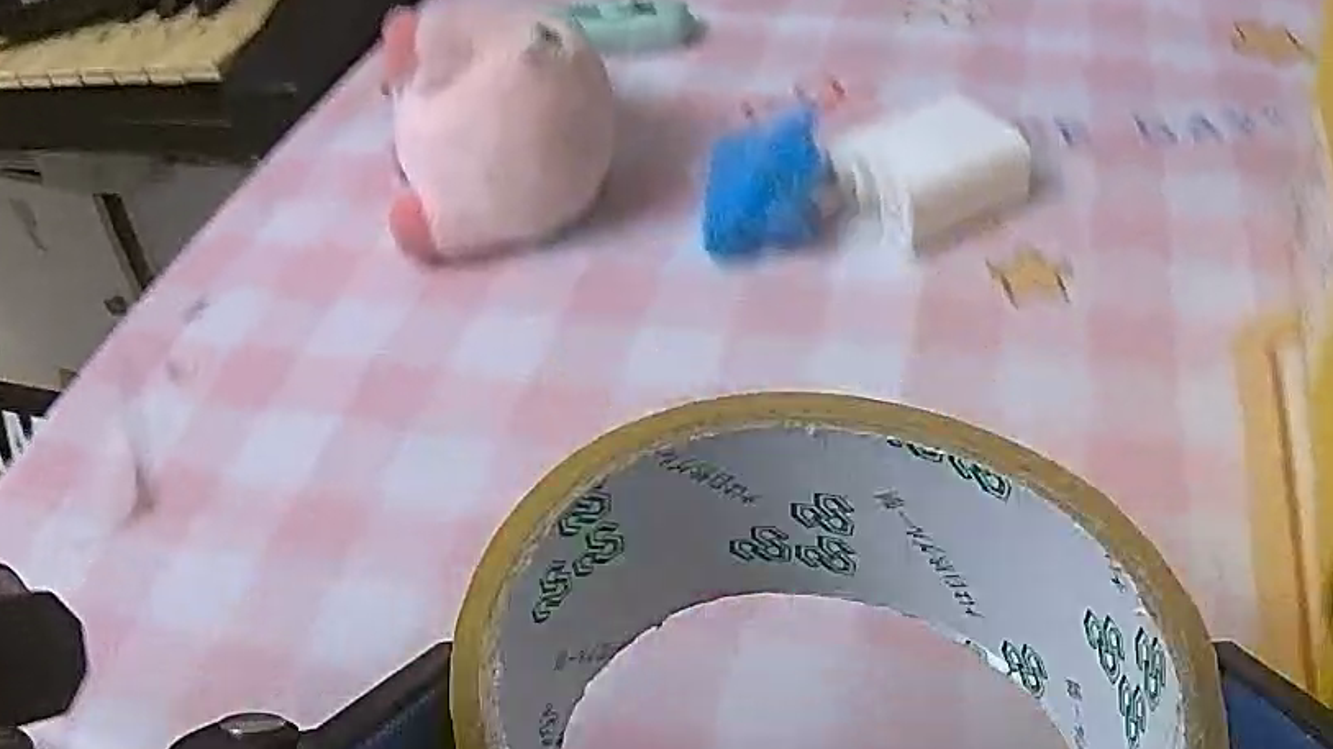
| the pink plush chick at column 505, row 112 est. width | 0.071 m |
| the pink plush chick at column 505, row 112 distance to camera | 0.353 m |
